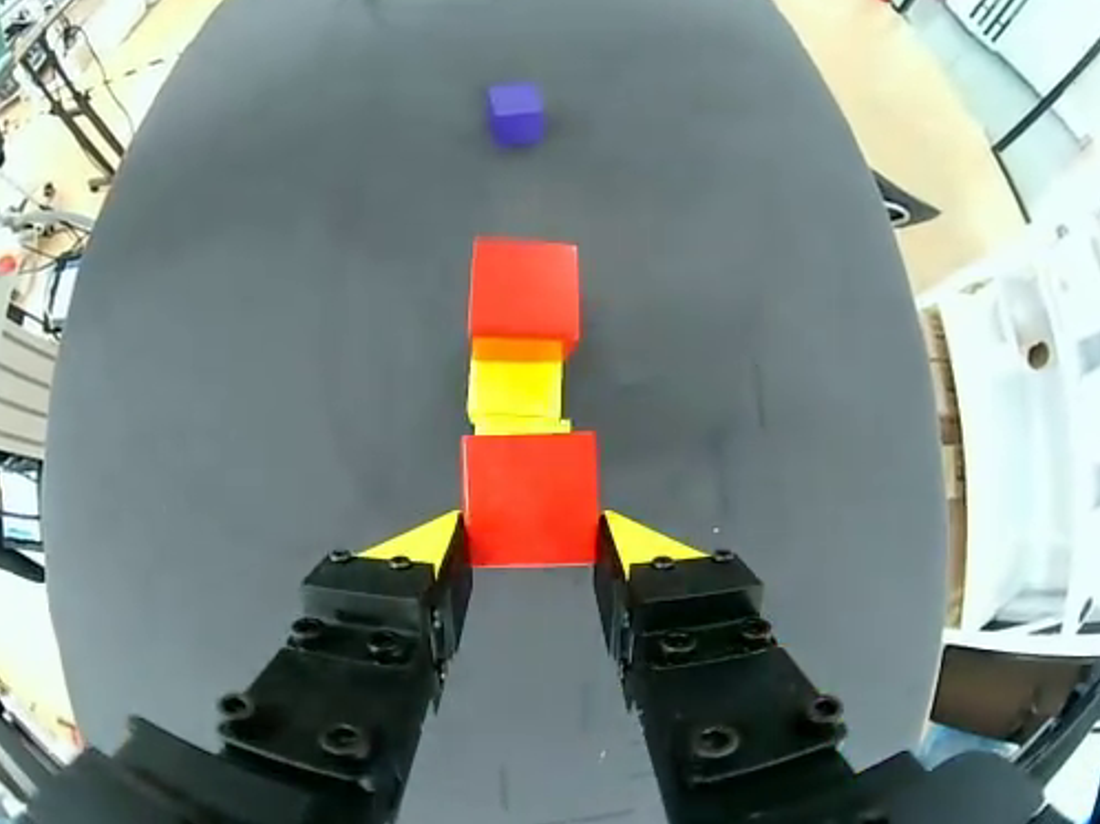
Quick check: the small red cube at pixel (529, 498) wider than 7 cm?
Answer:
no
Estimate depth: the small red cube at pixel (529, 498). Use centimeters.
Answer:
10.5 cm
